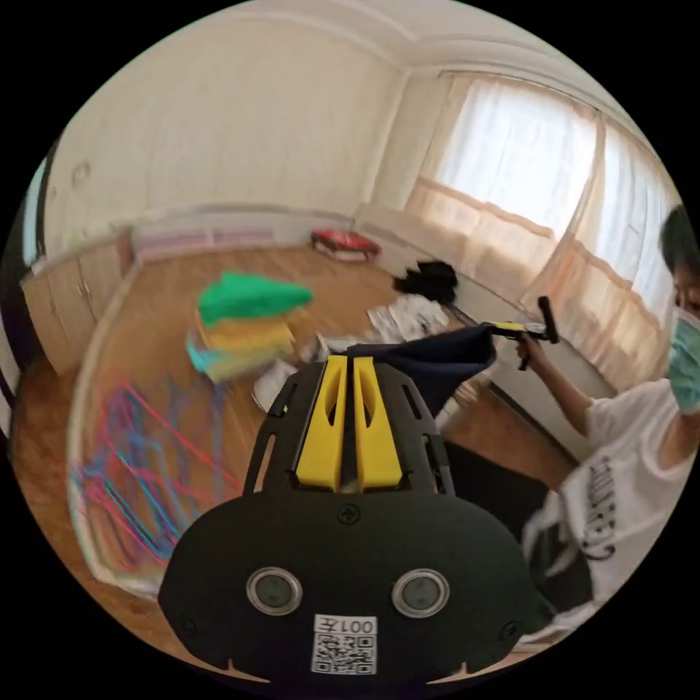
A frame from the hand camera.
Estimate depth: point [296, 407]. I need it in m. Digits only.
0.084

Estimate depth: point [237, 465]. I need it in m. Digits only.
0.368

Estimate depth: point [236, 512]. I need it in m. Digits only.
0.043

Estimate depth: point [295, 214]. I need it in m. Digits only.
1.670

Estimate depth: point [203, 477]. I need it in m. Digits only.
0.317

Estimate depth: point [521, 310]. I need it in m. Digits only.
1.224

